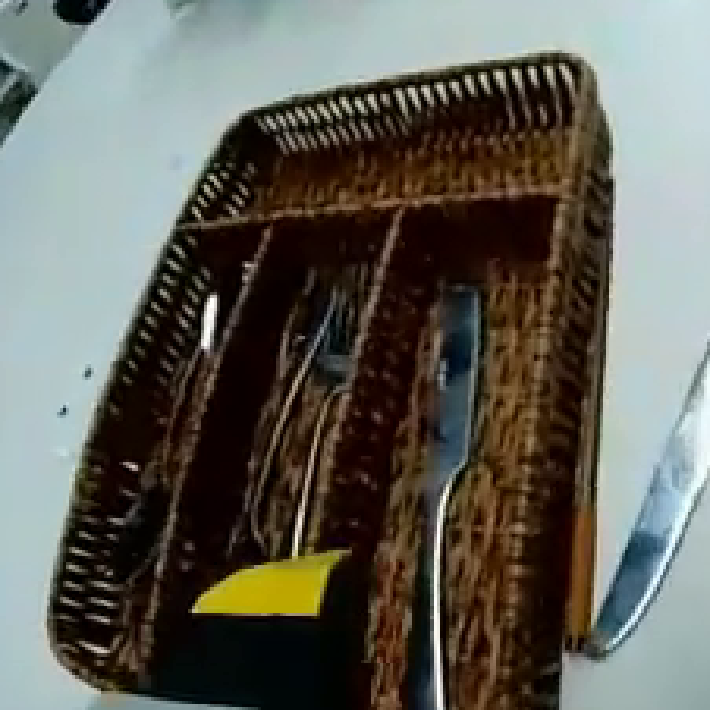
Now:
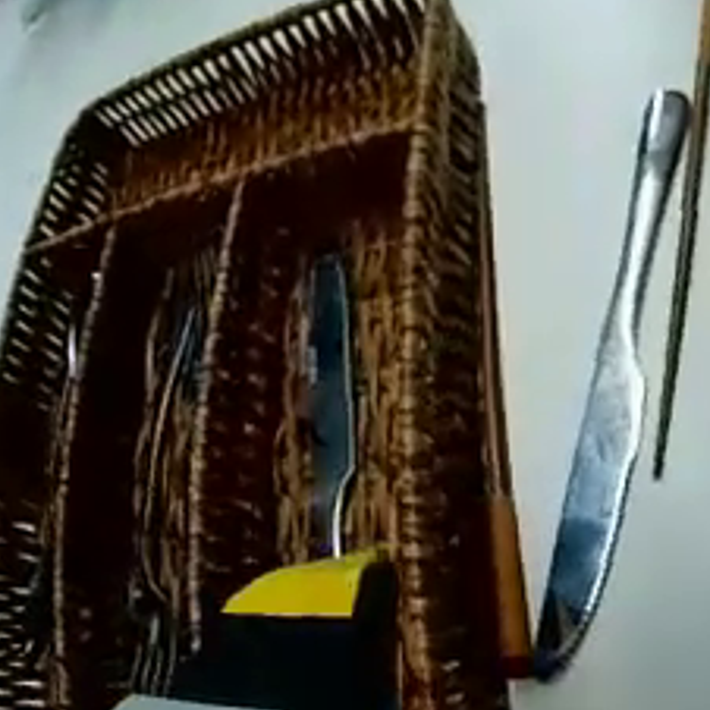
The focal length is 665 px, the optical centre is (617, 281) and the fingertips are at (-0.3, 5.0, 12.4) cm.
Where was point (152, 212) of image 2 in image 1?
[309, 220]
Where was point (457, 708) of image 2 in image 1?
[526, 661]
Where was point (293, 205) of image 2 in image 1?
[439, 238]
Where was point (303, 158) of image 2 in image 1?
[457, 202]
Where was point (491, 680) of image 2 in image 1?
[549, 649]
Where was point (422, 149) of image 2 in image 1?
[565, 214]
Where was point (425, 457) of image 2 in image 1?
[539, 458]
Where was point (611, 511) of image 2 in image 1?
[674, 529]
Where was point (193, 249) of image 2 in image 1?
[343, 259]
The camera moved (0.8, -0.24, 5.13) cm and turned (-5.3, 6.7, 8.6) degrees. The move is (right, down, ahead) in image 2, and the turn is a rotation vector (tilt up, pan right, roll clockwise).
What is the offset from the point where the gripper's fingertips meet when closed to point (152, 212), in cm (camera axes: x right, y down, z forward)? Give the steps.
Same point in image 1: (309, 220)
Lens distortion: too large to triangulate
Depth: about 24.0 cm
Right of the camera: about -20.6 cm
Down from the camera: about -3.1 cm
From the fingertips = (right, down, depth) - fingertips = (-20.6, -3.1, 24.0) - (-0.3, 5.0, 12.4) = (-20.3, -8.1, 11.6) cm
If I closed now, would that point be between the fingertips? no
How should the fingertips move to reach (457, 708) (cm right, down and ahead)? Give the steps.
Same point in image 1: (526, 661)
Lens distortion: too large to triangulate
Depth: about 14.7 cm
Right of the camera: about -4.3 cm
Down from the camera: about 11.4 cm
From the fingertips = (right, down, depth) - fingertips = (-4.3, 11.4, 14.7) - (-0.3, 5.0, 12.4) = (-4.0, 6.4, 2.3) cm
If I closed now, would that point be between the fingertips? no
